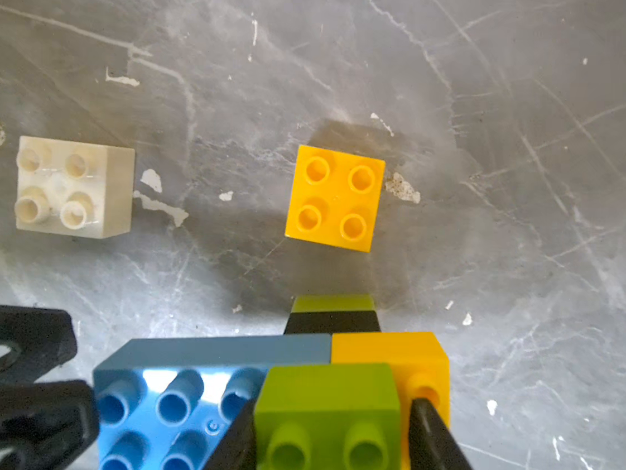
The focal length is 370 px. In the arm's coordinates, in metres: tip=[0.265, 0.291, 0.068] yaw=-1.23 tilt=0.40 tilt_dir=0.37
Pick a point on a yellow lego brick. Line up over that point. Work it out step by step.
Yellow lego brick: at (336, 179)
Going straight down, the gripper lands at: (336, 417)
Offset right in the picture ~ 0.000 m
Offset up in the picture ~ 0.056 m
Picture right, in the arm's axes = (cos(yaw), sin(yaw)) = (cos(-1.23), sin(-1.23)) = (0.334, -0.942)
Picture up, in the arm's axes = (-sin(yaw), cos(yaw)) = (0.942, 0.334)
Move = offset right * picture right + offset up * picture up = 0.000 * (0.334, -0.942) + 0.056 * (0.942, 0.334) = (0.053, 0.019) m
New position = tip + move = (0.265, 0.291) + (0.053, 0.019) = (0.318, 0.310) m
Distance to move = sqrt(0.053**2 + 0.019**2) = 0.056 m
Lined up before moving (within 0.02 m)? 0.056 >= 0.02, so no
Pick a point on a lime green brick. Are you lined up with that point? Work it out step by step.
Lime green brick: at (328, 411)
Going straight down, the gripper lands at: (336, 417)
Offset right in the picture ~ -0.001 m
Offset up in the picture ~ 0.012 m
Picture right, in the arm's axes = (cos(yaw), sin(yaw)) = (cos(-1.23), sin(-1.23)) = (0.334, -0.942)
Picture up, in the arm's axes = (-sin(yaw), cos(yaw)) = (0.942, 0.334)
Move = offset right * picture right + offset up * picture up = -0.001 * (0.334, -0.942) + 0.012 * (0.942, 0.334) = (0.011, 0.005) m
New position = tip + move = (0.265, 0.291) + (0.011, 0.005) = (0.276, 0.296) m
Distance to move = sqrt(0.011**2 + 0.005**2) = 0.012 m
Lined up (within 0.02 m)? 0.012 < 0.02, so yes
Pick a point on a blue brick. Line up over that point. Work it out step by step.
Blue brick: at (172, 388)
Going straight down, the gripper lands at: (336, 417)
Offset right in the picture ~ -0.043 m
Offset up in the picture ~ 0.006 m
Picture right, in the arm's axes = (cos(yaw), sin(yaw)) = (cos(-1.23), sin(-1.23)) = (0.334, -0.942)
Picture up, in the arm's axes = (-sin(yaw), cos(yaw)) = (0.942, 0.334)
Move = offset right * picture right + offset up * picture up = -0.043 * (0.334, -0.942) + 0.006 * (0.942, 0.334) = (-0.009, 0.043) m
New position = tip + move = (0.265, 0.291) + (-0.009, 0.043) = (0.256, 0.334) m
Distance to move = sqrt((-0.009)**2 + 0.043**2) = 0.044 m
Lined up before moving (within 0.02 m)? 0.044 >= 0.02, so no
